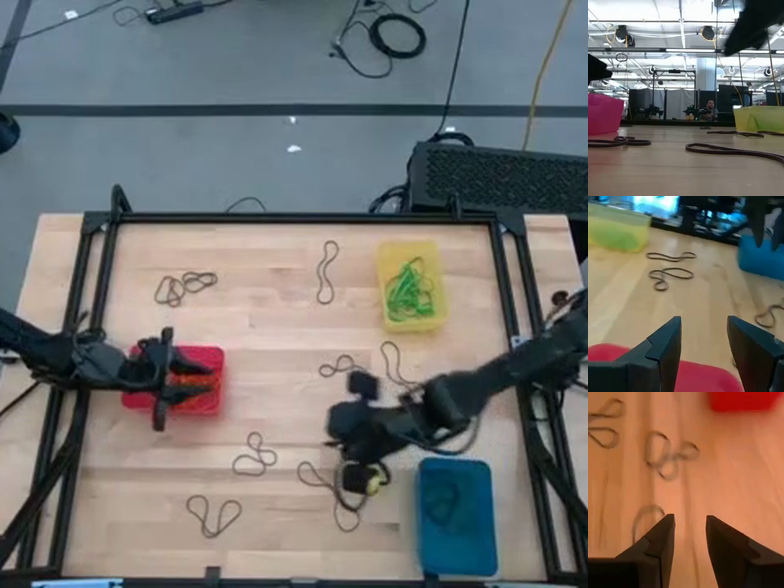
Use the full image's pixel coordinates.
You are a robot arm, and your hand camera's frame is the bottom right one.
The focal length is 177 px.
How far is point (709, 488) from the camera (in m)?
0.240
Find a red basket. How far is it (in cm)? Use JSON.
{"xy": [745, 400], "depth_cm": 26.8}
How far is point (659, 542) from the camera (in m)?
0.069
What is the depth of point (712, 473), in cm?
24.8
